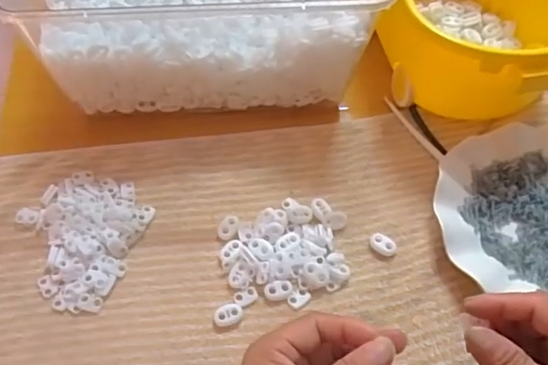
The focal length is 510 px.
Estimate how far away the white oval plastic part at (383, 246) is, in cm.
42.2
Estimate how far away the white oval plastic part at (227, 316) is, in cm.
39.4
